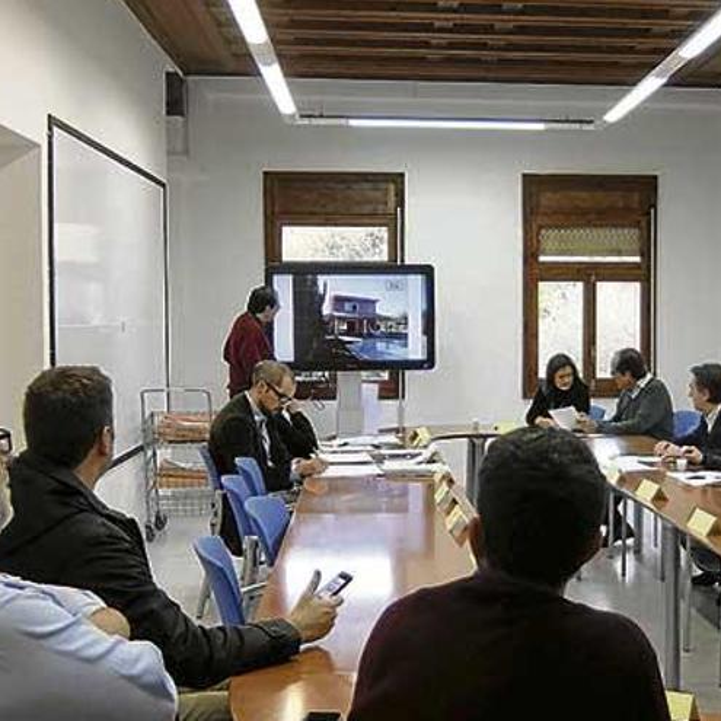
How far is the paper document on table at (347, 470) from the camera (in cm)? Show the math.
Edge pixels: (322, 472), (382, 471)
Actual size: about 29.5 cm
Size in pixels = sqrt((382 - 322)^2 + (472 - 471)^2) = 60 px
Focal length: about 1120 px
Depth = focal length * actual size / size in pixels = 1120 * 29.5 / 60 = 550.7 cm
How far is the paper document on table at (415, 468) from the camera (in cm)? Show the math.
Edge pixels: (381, 469), (449, 469)
Actual size: about 32.9 cm
Size in pixels = 449 - 381 = 68 px
Depth = focal length * actual size / size in pixels = 1120 * 32.9 / 68 = 541.9 cm
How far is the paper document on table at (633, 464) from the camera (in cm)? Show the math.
Edge pixels: (612, 465), (660, 461)
Actual size: about 24.4 cm
Size in pixels = sqrt((660 - 612)^2 + (465 - 461)^2) = 48 px
Depth = focal length * actual size / size in pixels = 1120 * 24.4 / 48 = 569.3 cm
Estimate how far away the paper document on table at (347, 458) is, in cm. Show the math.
Edge pixels: (322, 459), (371, 457)
Actual size: about 26.2 cm
Size in pixels = sqrt((371 - 322)^2 + (459 - 457)^2) = 49 px
Depth = focal length * actual size / size in pixels = 1120 * 26.2 / 49 = 598.9 cm
